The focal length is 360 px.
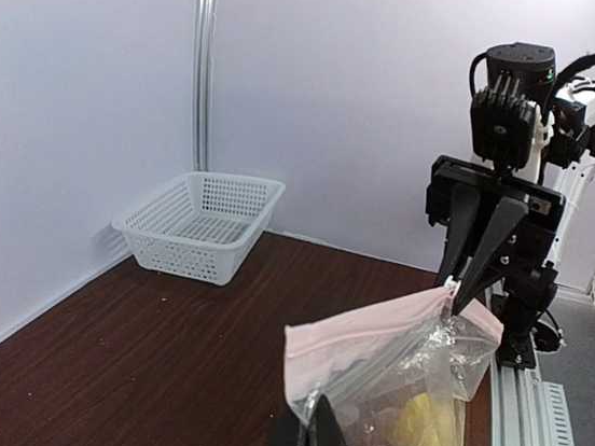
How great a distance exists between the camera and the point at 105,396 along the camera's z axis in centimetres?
38.6

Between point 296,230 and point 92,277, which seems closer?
point 92,277

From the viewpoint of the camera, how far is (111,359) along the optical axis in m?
0.448

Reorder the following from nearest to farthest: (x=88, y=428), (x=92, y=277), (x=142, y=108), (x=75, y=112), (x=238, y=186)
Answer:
(x=88, y=428) → (x=75, y=112) → (x=92, y=277) → (x=142, y=108) → (x=238, y=186)

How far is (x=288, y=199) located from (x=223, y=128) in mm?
243

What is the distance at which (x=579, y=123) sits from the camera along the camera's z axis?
0.245 m

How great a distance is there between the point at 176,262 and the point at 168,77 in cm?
41.9

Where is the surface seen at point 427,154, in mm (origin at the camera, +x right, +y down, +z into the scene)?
(268, -141, 709)

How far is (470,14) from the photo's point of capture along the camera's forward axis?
57.2cm

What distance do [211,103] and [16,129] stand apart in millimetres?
508

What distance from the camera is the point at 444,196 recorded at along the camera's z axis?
0.239 meters

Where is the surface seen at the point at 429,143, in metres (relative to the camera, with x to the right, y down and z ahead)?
(0.270, -0.162, 0.699)

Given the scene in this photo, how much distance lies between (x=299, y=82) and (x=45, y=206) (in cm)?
57.0

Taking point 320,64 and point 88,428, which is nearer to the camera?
point 88,428

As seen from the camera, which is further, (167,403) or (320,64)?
(320,64)

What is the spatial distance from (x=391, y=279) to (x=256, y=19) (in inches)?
25.39

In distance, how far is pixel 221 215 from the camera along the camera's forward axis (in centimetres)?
88.9

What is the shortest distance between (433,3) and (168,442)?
836 mm

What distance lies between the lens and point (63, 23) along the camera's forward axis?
0.452m

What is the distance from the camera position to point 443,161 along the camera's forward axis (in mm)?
248

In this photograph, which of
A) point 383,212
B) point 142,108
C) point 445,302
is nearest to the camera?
point 445,302

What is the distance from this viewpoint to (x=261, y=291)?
0.635m

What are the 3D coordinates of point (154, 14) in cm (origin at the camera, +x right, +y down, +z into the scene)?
(-30.3, -43.9, 63.9)
